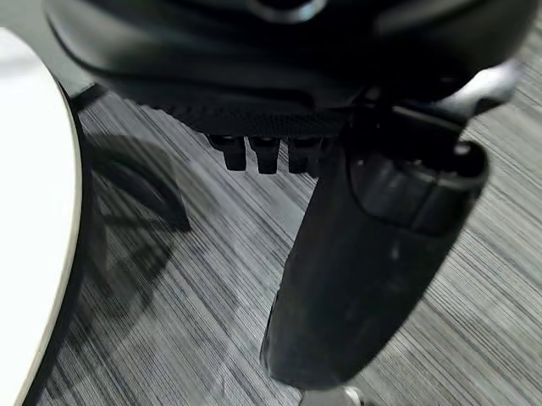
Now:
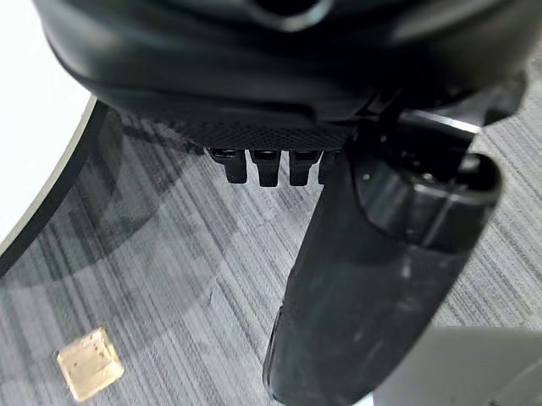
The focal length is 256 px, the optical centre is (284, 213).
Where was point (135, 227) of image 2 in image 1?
[127, 323]
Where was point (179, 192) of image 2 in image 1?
[170, 276]
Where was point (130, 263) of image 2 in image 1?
[127, 365]
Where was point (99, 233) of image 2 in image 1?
[88, 338]
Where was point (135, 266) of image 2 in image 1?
[132, 368]
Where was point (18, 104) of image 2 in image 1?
[12, 240]
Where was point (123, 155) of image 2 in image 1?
[106, 248]
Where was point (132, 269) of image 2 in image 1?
[129, 372]
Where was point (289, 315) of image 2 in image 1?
on the gripper
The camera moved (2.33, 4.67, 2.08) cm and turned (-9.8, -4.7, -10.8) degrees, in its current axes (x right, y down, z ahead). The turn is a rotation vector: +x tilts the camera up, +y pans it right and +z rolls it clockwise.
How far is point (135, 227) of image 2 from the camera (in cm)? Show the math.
Match in image 1: (127, 323)
Lens distortion: small
With the camera's turn undone = (127, 323) rotated by (9.8, 4.7, 10.8) degrees = (149, 245)
Parallax in y = 245 − 227 = 18 px
Pixels from centre = 245 − 213 = 32 px
Depth = (focal length × move down − pixels from centre × move ahead) / parallax = (256 × 4.67 − 32 × 2.08) / 18 = (1195.52 − 66.56) / 18 = 1128.96 / 18 = 62.7 cm
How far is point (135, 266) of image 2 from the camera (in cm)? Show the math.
Match in image 1: (132, 368)
Lens distortion: small
With the camera's turn undone = (132, 368) rotated by (9.8, 4.7, 10.8) degrees = (149, 283)
Parallax in y = 283 − 266 = 17 px
Pixels from centre = 283 − 213 = 70 px
Depth = (focal length × move down − pixels from centre × move ahead) / parallax = (256 × 4.67 − 70 × 2.08) / 17 = (1195.52 − 145.6) / 17 = 1049.92 / 17 = 61.8 cm
